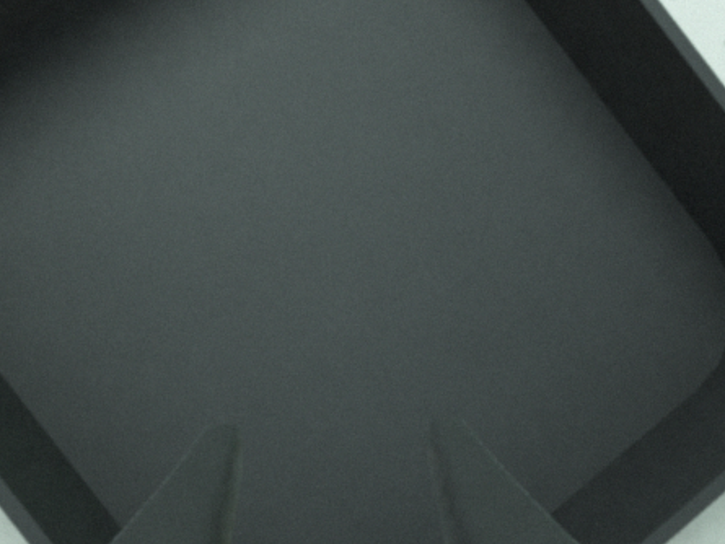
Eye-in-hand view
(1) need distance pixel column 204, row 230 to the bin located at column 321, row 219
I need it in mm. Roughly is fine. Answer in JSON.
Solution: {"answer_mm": 47}
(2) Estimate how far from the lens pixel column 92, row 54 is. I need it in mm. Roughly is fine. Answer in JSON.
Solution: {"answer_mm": 336}
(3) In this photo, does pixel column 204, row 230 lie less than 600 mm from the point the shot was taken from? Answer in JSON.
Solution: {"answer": true}
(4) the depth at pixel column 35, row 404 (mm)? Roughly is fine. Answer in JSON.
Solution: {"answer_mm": 327}
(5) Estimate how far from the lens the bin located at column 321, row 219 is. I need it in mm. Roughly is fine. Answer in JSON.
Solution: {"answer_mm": 343}
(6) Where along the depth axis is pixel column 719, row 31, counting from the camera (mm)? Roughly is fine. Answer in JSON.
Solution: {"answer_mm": 369}
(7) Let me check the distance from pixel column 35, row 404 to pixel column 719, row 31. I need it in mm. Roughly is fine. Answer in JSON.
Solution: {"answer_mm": 325}
